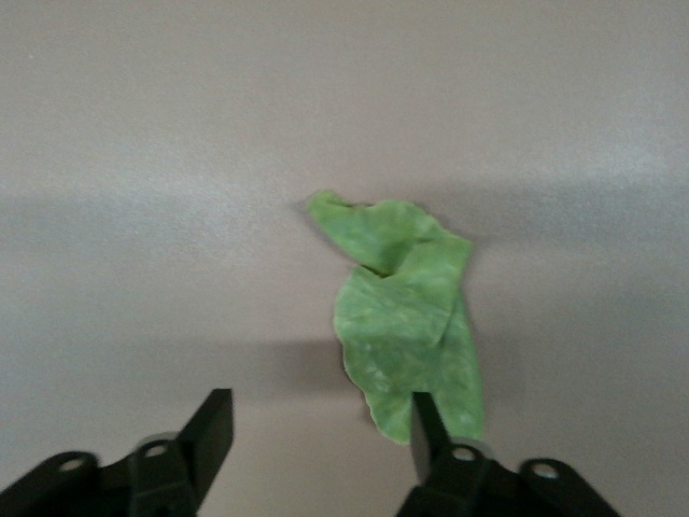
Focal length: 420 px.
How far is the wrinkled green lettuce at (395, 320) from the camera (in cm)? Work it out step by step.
Actual span: about 12.8 cm
Edges: (387, 200), (404, 442)
Span in pixels = sqrt((404 - 387)^2 + (442 - 200)^2) = 243 px
Depth = focal length * actual span / span in pixels = 420 * 12.8 / 243 = 22.1 cm
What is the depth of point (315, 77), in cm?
20.8
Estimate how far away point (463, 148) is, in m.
0.21
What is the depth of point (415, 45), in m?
0.20
